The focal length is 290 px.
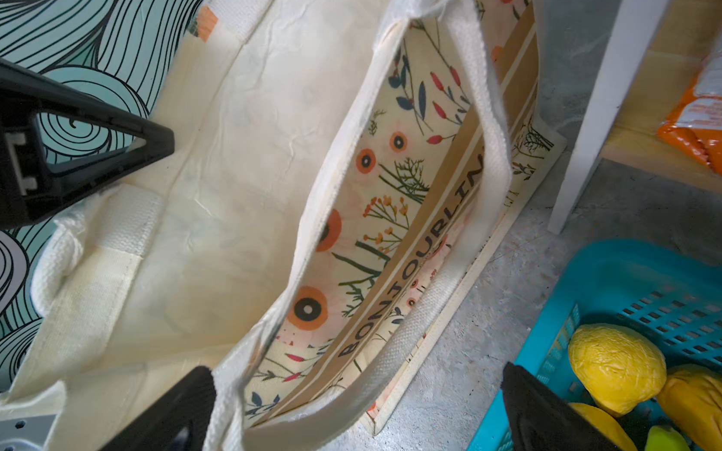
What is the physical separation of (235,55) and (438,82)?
154 mm

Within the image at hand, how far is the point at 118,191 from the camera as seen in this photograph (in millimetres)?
182

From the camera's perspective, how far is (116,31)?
42.7cm

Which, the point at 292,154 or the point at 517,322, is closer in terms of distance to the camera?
the point at 292,154

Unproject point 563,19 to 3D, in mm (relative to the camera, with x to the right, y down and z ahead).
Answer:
(250, -239, 358)

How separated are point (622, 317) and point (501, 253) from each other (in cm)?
10.6

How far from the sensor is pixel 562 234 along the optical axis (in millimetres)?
299

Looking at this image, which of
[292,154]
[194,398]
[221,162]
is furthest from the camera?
[292,154]

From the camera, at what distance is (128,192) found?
18.6 centimetres

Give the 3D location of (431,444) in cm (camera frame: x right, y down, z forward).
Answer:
(7.0, 20.5, 29.9)

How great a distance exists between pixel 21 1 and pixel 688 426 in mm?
781

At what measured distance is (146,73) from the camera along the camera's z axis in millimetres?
475

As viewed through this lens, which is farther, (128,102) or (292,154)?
(128,102)

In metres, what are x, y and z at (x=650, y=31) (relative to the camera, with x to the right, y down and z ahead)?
(0.096, -0.061, 0.097)

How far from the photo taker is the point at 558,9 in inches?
14.31

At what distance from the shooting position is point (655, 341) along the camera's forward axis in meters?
0.242

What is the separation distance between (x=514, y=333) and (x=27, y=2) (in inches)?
27.15

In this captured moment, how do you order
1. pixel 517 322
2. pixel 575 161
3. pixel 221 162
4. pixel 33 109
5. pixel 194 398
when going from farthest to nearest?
pixel 517 322 → pixel 221 162 → pixel 575 161 → pixel 33 109 → pixel 194 398

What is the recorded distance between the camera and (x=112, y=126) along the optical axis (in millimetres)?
156

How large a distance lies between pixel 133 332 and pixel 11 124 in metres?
0.134

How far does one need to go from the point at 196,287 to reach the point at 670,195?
16.75 inches

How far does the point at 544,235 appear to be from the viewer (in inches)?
12.05
